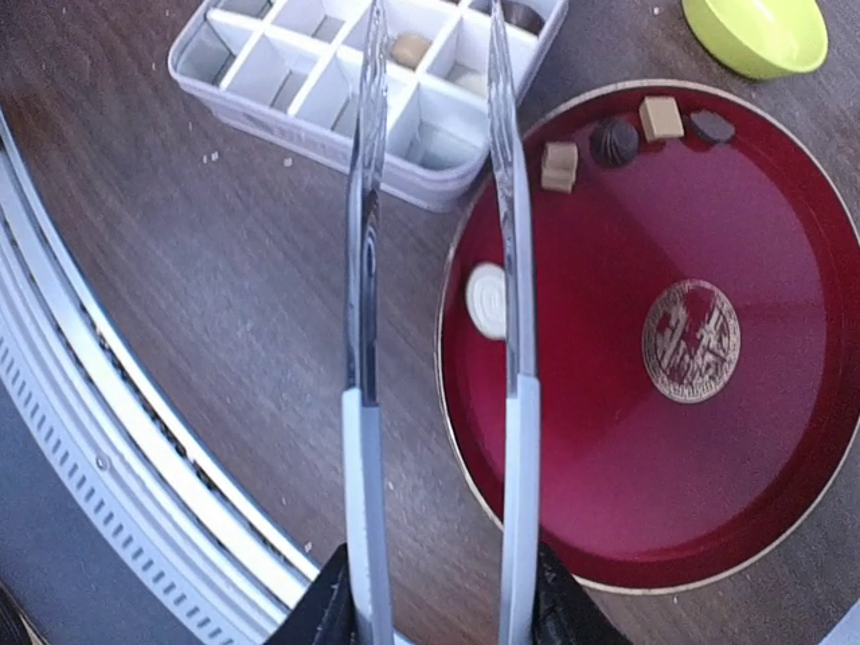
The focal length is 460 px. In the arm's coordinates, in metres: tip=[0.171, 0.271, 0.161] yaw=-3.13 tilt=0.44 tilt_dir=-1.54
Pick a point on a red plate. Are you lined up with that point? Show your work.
Red plate: pixel (667, 489)
Spot straight below the gripper: (445, 437)
Gap right in the image ≈ 0.134 m
Gap up in the image ≈ -0.048 m
Image right, in the arm's axes = (cos(yaw), sin(yaw)) = (cos(-3.13), sin(-3.13)) = (-1.000, -0.012)
Image up, in the arm's axes = (-sin(yaw), cos(yaw)) = (0.012, -1.000)
Move = gap right × image right + gap up × image up = 0.134 × (-1.000, -0.012) + (-0.048) × (0.012, -1.000) = (-0.135, 0.046) m
Target = tip + move = (0.171, 0.271) + (-0.135, 0.046) = (0.036, 0.317) m
Distance to move = √((-0.135)² + 0.046²) = 0.143 m
Lined up (within 0.02 m)? 0.143 ≥ 0.02, so no
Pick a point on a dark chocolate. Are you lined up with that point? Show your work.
Dark chocolate: pixel (613, 140)
Spot straight below the gripper: (445, 437)
Gap right in the image ≈ 0.095 m
Gap up in the image ≈ 0.152 m
Image right, in the arm's axes = (cos(yaw), sin(yaw)) = (cos(-3.13), sin(-3.13)) = (-1.000, -0.012)
Image up, in the arm's axes = (-sin(yaw), cos(yaw)) = (0.012, -1.000)
Move = gap right × image right + gap up × image up = 0.095 × (-1.000, -0.012) + 0.152 × (0.012, -1.000) = (-0.093, -0.153) m
Target = tip + move = (0.171, 0.271) + (-0.093, -0.153) = (0.078, 0.118) m
Distance to move = √((-0.093)² + (-0.153)²) = 0.179 m
Lined up (within 0.02 m)? 0.179 ≥ 0.02, so no
